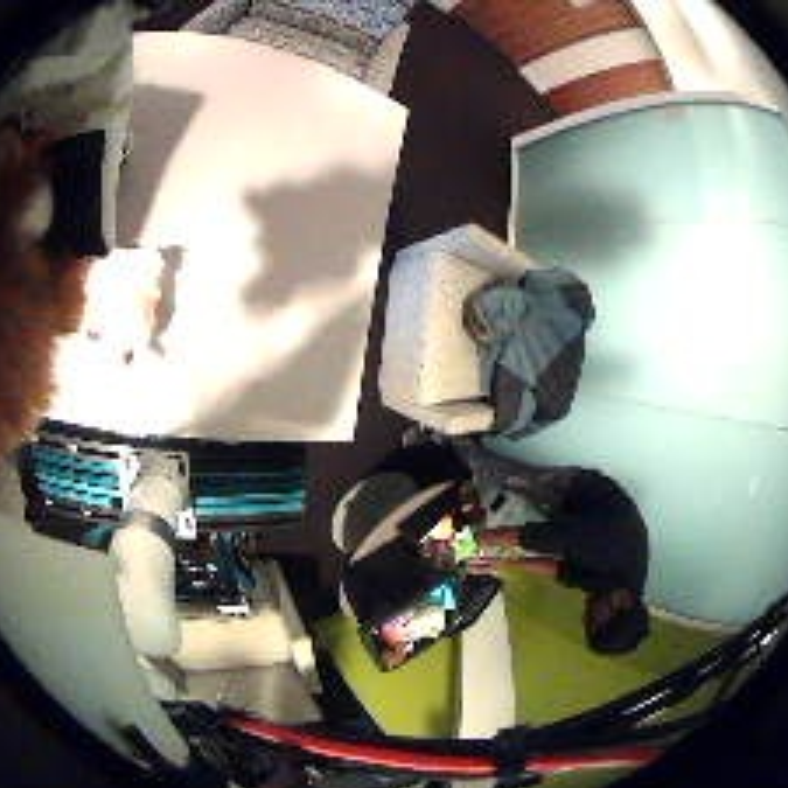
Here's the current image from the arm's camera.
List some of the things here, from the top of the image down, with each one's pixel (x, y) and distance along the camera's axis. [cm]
white table: [264, 176]; 37.0 cm
blue-gray cloth: [530, 334]; 115.3 cm
white chair: [429, 369]; 103.3 cm

